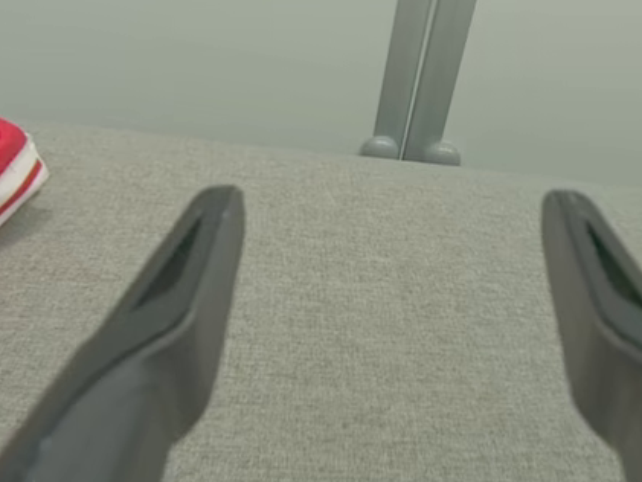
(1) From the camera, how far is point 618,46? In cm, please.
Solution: 70.8
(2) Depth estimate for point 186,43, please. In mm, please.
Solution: 706
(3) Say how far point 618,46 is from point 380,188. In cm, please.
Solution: 42.6
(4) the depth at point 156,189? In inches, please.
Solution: 14.9
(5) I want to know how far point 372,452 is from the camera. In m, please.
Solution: 0.256
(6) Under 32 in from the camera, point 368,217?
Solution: yep
